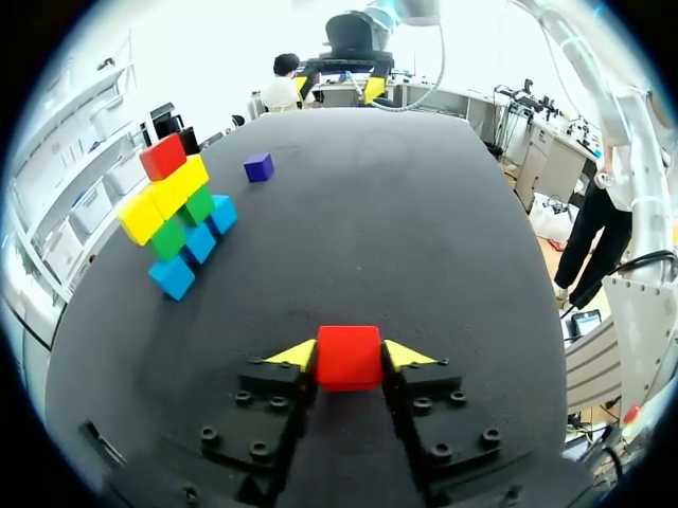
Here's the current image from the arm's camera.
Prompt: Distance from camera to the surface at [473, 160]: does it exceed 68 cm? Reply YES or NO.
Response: NO.

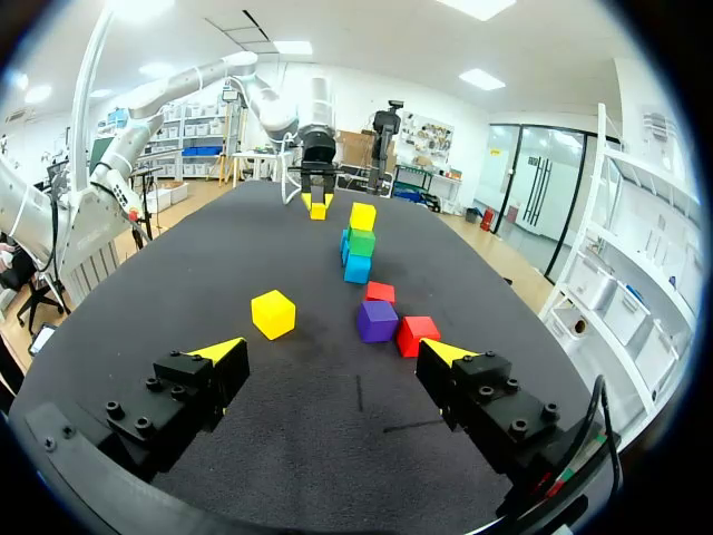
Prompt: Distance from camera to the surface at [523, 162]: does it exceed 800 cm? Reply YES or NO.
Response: NO.

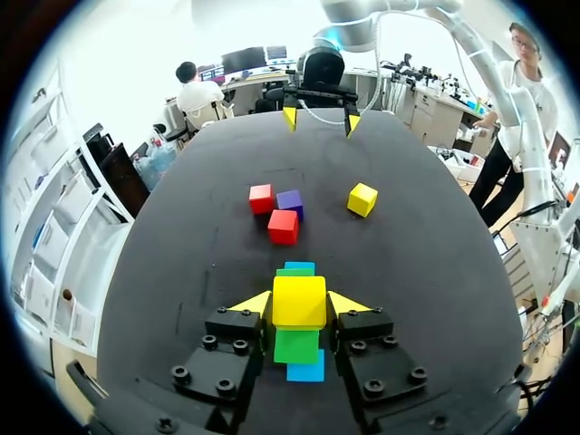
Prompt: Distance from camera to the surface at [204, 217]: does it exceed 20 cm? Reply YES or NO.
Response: YES.

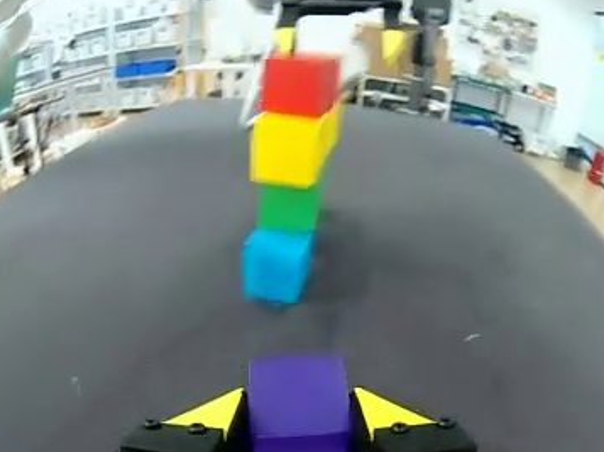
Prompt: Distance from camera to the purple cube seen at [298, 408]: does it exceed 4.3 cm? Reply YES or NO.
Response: YES.

